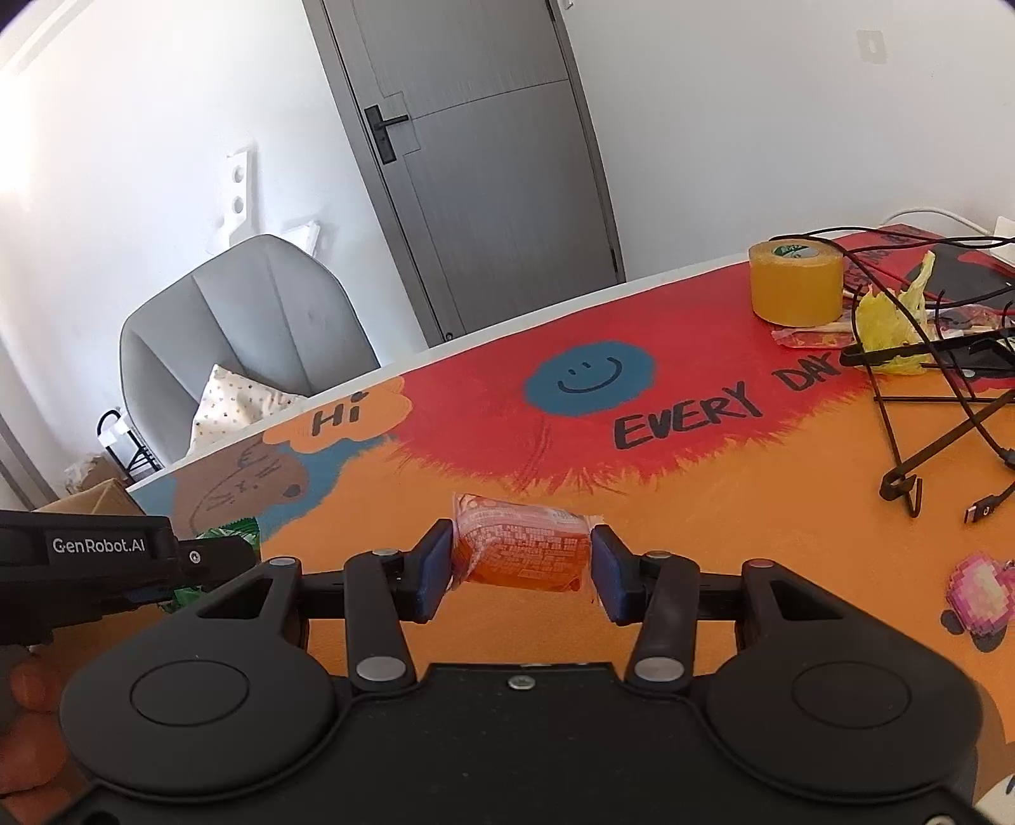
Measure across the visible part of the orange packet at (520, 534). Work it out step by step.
True size: about 2.4 cm
Edges: (517, 588), (522, 505)
Size in pixels = sqrt((522 - 517)^2 + (588 - 505)^2) = 83 px
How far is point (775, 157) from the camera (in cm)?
71.8
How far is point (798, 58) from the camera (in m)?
0.510
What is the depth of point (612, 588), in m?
0.099
